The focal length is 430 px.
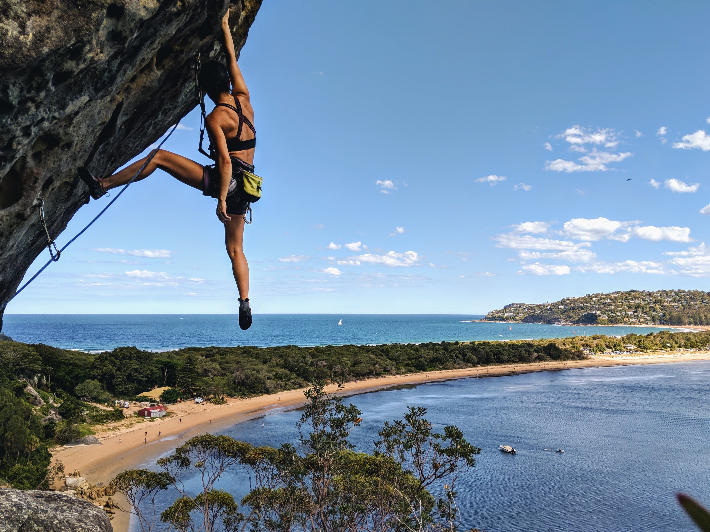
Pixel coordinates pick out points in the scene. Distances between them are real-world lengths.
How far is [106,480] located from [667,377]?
3258 inches

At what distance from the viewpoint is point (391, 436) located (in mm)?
20405

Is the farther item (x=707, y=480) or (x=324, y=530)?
(x=707, y=480)

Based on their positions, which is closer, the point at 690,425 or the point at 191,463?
the point at 191,463

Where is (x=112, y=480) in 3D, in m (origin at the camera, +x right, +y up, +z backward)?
(-11.64, -10.28, -20.64)

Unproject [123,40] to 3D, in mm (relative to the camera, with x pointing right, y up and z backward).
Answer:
(-1870, 1821, -3471)

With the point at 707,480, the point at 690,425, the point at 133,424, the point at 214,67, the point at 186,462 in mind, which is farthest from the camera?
the point at 690,425

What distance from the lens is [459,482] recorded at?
30387 millimetres

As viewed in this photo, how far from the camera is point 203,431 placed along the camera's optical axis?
121 feet

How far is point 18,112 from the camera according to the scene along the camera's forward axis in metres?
3.20

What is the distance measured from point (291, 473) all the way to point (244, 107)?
39.3ft

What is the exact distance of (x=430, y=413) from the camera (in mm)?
45558

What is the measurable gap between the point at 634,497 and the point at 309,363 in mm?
42081

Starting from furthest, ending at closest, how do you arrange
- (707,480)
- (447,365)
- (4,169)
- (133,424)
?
(447,365) > (133,424) > (707,480) > (4,169)

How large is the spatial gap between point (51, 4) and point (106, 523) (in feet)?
26.9

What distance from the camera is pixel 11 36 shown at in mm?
2844

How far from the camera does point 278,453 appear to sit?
1636cm

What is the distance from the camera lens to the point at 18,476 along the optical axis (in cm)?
1967

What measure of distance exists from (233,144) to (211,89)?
73cm

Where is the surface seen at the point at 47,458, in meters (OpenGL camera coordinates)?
(-17.85, -11.18, -24.97)

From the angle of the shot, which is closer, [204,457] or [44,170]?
[44,170]

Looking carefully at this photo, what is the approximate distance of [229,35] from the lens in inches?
188

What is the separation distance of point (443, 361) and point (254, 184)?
7669 cm
